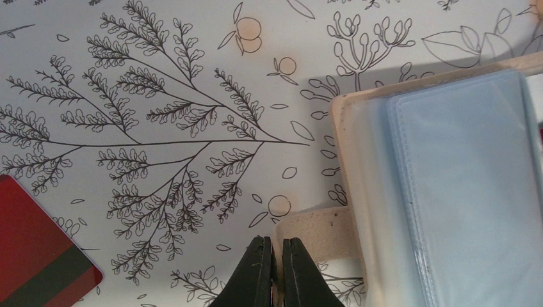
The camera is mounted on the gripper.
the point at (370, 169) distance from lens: 11.1 centimeters
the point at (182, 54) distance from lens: 10.4 centimeters
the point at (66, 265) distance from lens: 10.5 centimeters
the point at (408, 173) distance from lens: 10.3 centimeters
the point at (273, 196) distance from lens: 11.0 centimeters
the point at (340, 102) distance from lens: 10.8 centimeters
